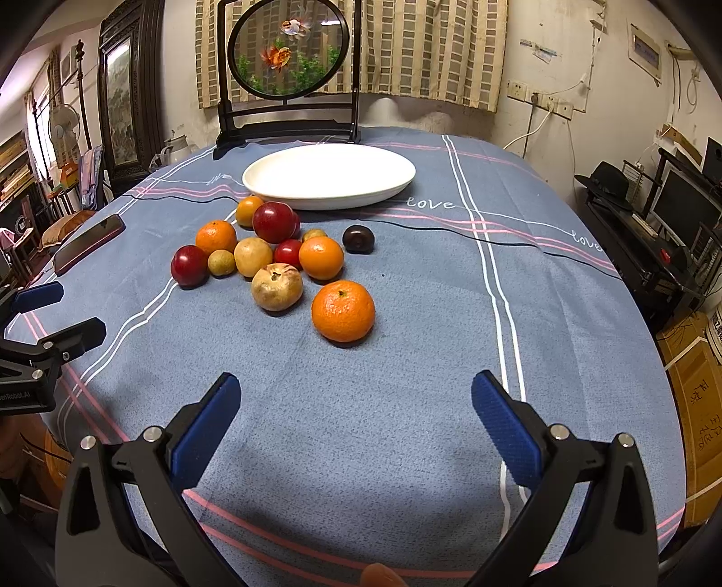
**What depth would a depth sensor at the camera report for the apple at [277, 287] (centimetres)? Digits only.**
20.1

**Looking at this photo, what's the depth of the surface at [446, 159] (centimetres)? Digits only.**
48.7

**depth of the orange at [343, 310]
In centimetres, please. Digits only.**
18.0

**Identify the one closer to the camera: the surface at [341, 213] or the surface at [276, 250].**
surface at [276, 250]

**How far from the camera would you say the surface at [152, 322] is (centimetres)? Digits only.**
19.6

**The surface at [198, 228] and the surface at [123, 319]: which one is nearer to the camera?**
surface at [123, 319]

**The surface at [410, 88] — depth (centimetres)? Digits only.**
87.7

